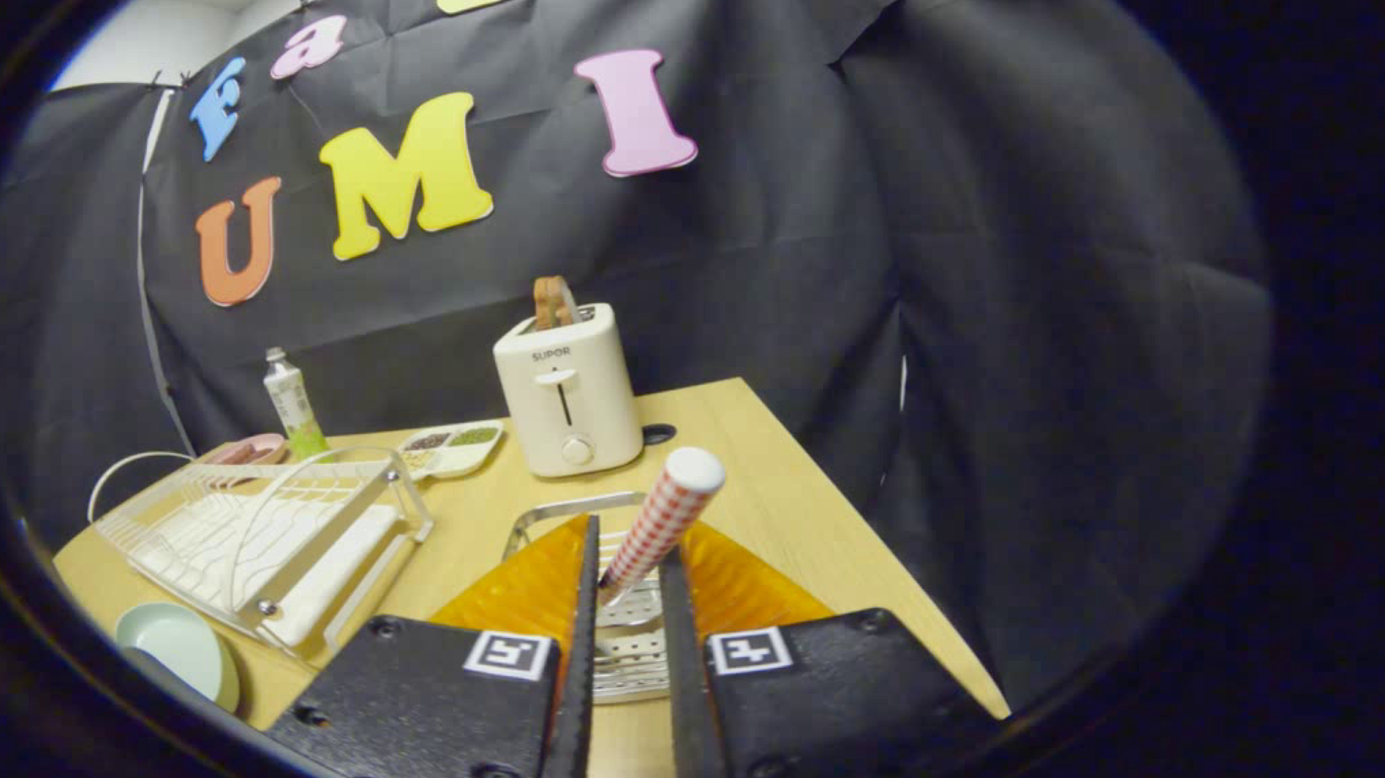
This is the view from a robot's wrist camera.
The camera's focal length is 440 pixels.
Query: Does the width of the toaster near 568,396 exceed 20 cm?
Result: Nope
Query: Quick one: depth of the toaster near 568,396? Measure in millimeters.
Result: 398
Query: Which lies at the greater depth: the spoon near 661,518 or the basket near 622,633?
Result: basket
